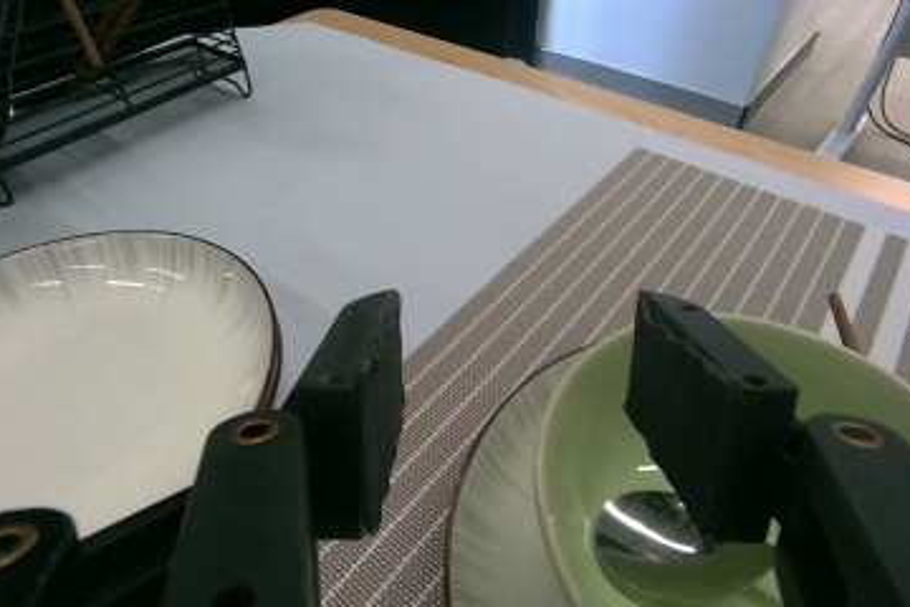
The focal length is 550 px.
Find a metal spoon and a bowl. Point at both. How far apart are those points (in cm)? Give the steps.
Metal spoon: pixel (653, 524), depth ~ 17.6 cm
Bowl: pixel (848, 390), depth ~ 16.9 cm
Difference across the image ~ 7.3 cm
Depth difference = 17.6 - 16.9 = 0.7 cm
Total distance = sqrt(difference across the image**2 + depth difference**2) = sqrt(7.3**2 + 0.7**2) = 7.3 cm
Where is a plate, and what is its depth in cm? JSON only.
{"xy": [491, 507], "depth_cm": 18.5}
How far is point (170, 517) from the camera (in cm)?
6.5
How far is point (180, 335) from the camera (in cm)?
25.4
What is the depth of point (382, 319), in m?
0.094
